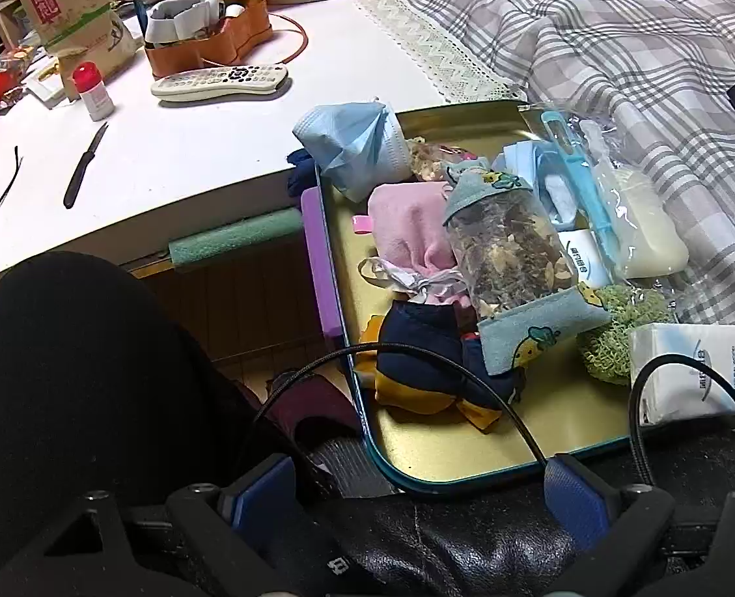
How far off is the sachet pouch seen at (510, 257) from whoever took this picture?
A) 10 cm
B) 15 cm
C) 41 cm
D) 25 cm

D)

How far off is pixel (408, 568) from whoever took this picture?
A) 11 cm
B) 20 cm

B)

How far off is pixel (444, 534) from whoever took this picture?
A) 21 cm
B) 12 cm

A)

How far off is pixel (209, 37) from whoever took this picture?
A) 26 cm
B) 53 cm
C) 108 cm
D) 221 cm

B)

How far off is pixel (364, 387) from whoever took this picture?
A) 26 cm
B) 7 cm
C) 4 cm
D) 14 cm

A)

